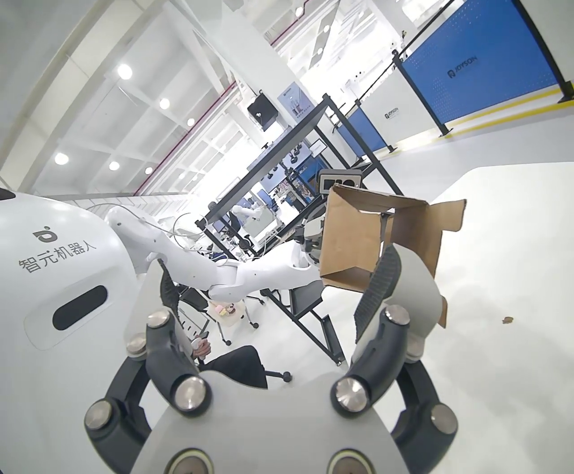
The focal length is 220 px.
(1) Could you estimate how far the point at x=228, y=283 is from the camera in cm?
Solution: 55.4
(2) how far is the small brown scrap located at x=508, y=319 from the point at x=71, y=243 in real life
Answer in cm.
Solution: 56.8
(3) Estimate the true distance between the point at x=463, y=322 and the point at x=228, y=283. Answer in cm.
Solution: 47.8
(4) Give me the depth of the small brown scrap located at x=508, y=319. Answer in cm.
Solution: 28.0
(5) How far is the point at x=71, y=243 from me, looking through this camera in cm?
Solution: 23.4
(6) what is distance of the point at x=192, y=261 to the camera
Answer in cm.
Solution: 50.3
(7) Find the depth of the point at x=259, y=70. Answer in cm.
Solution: 307.7
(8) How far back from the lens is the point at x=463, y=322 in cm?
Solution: 32.6
